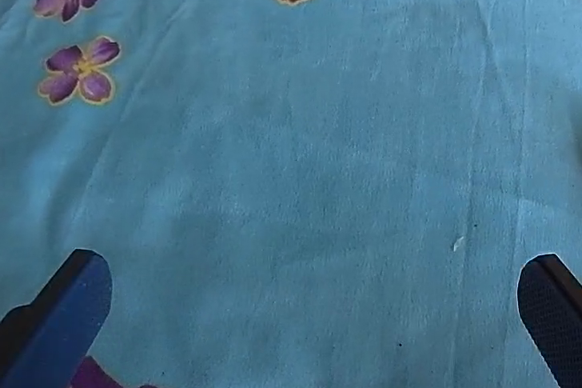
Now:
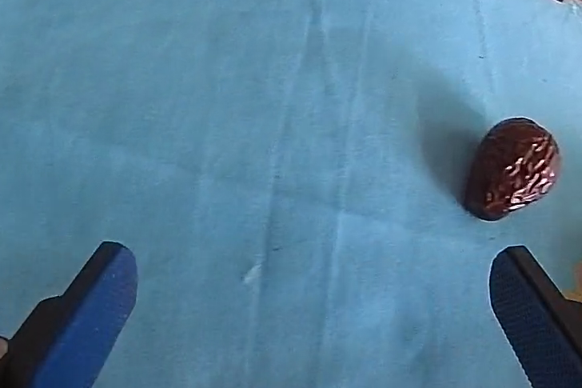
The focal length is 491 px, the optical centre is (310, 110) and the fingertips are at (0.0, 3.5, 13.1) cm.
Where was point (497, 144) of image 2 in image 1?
out of view
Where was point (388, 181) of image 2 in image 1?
[553, 176]
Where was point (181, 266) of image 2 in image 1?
[406, 237]
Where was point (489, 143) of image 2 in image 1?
out of view
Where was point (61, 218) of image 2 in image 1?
[307, 201]
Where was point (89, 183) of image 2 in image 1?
[329, 175]
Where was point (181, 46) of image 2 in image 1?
[390, 73]
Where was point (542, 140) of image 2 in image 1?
out of view
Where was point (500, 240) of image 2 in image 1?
out of view
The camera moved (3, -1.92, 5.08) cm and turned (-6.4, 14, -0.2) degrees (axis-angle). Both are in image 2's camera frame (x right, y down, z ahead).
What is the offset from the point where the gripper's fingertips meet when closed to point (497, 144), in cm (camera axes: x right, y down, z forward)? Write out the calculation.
Same point in image 1: out of view, so can't triangulate
Estimated depth ≈ 17.7 cm
Right of the camera ≈ 7.1 cm
Down from the camera ≈ 1.3 cm
From the fingertips = (right, down, depth) - fingertips = (7.1, 1.3, 17.7) - (0.0, 3.5, 13.1) = (7.1, -2.2, 4.6) cm
Between the fingers? no
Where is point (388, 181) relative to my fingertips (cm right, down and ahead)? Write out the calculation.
Same point in image 1: (553, 176)
Lens distortion: too large to triangulate
Estimated depth ≈ 17.8 cm
Right of the camera = (x - centre x) × depth / focal length = (388 - 310) × 17.8 / 491 = 2.8 cm
Down from the camera = (y - centre y) × depth / focal length = (181 - 110) × 17.8 / 491 = 2.6 cm
From the fingertips = (right, down, depth) - fingertips = (2.8, 2.6, 17.8) - (0.0, 3.5, 13.1) = (2.8, -0.9, 4.7) cm
Between the fingers? no
